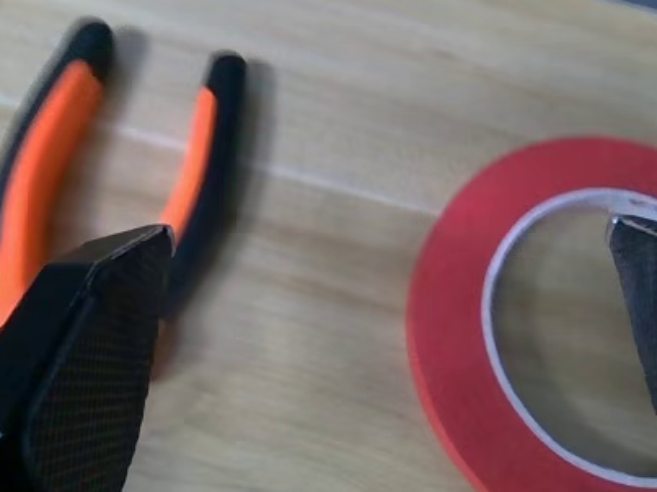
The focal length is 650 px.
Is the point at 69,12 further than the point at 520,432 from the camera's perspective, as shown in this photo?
Yes

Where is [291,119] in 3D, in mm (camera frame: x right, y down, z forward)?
(-11, -38, 193)

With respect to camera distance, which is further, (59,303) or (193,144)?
(193,144)

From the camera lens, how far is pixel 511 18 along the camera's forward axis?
8.36 inches

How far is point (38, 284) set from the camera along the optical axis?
73mm

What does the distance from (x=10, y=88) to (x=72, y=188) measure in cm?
3.9

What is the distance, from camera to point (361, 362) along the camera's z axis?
171mm

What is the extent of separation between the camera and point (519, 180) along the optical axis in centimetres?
19.0

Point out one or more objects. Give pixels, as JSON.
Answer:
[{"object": "red tape", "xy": [604, 339]}]

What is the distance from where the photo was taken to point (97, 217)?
0.177 metres

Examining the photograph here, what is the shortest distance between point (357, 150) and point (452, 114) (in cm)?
3.3

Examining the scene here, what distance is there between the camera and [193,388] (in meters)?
0.165

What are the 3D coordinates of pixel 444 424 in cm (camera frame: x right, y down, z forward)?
(2.9, 4.4, 16.3)

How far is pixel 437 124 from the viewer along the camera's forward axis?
19.7cm

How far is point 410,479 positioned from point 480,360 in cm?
3.4

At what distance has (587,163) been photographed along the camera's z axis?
0.636 ft

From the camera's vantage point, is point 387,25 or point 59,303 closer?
point 59,303

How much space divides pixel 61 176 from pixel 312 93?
3.03 inches
